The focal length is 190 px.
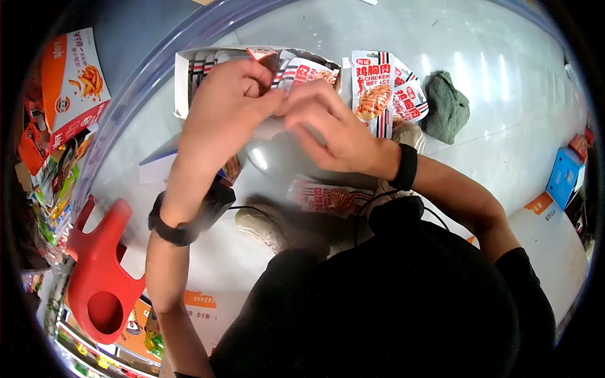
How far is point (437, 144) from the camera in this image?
37.8cm

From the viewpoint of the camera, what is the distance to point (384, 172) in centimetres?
23.4

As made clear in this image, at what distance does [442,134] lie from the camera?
12.37 inches

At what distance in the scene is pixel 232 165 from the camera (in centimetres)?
37.6

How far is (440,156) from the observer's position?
0.387 m

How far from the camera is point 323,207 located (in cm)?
46.2

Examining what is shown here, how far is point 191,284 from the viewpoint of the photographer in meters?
0.827

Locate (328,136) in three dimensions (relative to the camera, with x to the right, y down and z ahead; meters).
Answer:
(0.024, -0.053, 0.186)

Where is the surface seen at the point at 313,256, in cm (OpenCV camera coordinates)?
(2.3, 16.4, 45.9)

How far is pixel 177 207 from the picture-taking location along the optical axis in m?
0.142

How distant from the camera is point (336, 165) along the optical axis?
223 mm
